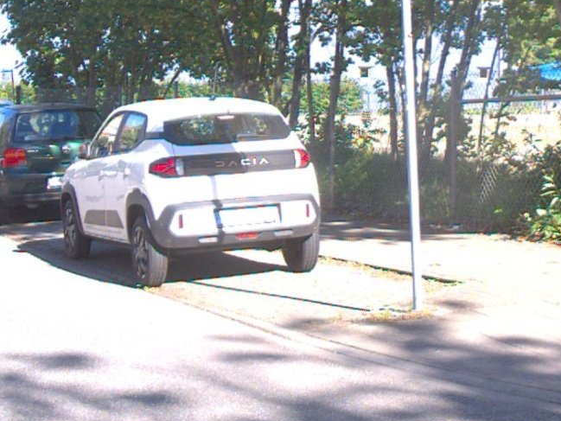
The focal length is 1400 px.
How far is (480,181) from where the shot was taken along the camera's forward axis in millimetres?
17412

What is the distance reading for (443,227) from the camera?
1451 cm

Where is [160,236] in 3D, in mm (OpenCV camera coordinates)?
(-985, 200, 11476)

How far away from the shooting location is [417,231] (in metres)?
14.4

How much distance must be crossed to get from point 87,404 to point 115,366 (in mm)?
876

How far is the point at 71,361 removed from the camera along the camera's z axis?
8.25 meters

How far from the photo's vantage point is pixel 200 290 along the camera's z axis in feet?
37.0

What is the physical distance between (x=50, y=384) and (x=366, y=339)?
205cm

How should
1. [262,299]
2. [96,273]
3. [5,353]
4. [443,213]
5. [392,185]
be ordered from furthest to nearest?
[392,185]
[443,213]
[96,273]
[262,299]
[5,353]

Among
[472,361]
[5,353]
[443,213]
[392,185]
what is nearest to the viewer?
[472,361]

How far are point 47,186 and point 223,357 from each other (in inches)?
373

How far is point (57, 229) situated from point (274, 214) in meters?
5.76

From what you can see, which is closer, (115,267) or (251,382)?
(251,382)

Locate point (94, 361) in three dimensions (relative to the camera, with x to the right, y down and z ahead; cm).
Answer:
(-108, 83, 819)

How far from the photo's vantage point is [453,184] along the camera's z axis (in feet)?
50.5

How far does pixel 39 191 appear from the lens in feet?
56.7

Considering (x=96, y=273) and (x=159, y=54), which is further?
(x=159, y=54)

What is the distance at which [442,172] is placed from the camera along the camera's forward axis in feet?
57.6

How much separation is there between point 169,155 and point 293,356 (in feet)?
11.8

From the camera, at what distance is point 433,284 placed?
423 inches

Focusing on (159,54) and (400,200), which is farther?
(159,54)

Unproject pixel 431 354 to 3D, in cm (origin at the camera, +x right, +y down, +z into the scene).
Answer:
(87, 79, 812)

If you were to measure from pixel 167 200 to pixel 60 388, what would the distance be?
153 inches
